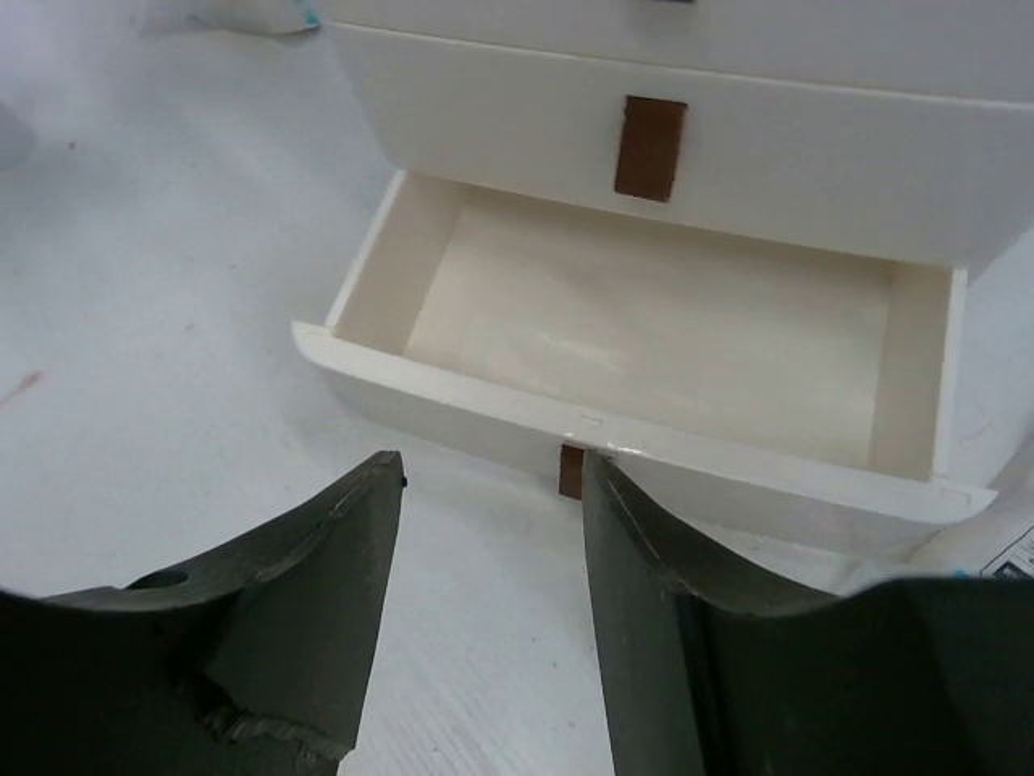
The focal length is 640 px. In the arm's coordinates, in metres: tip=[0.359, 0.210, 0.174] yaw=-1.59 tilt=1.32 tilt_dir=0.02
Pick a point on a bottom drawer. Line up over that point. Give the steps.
Bottom drawer: pixel (766, 380)
Going straight down, the gripper lands at: (549, 575)
Offset right in the image ≈ 0.107 m
Offset up in the image ≈ 0.090 m
Image right, in the arm's axes = (cos(yaw), sin(yaw)) = (cos(-1.59), sin(-1.59)) = (-0.019, -1.000)
Image up, in the arm's axes = (-sin(yaw), cos(yaw)) = (1.000, -0.019)
Move = offset right × image right + offset up × image up = 0.107 × (-0.019, -1.000) + 0.090 × (1.000, -0.019) = (0.088, -0.109) m
Goal = tip + move = (0.359, 0.210) + (0.088, -0.109) = (0.447, 0.101) m
Length of the move = √(0.088² + (-0.109)²) = 0.140 m
Lined up before moving (within 0.02 m)? 0.140 ≥ 0.02, so no
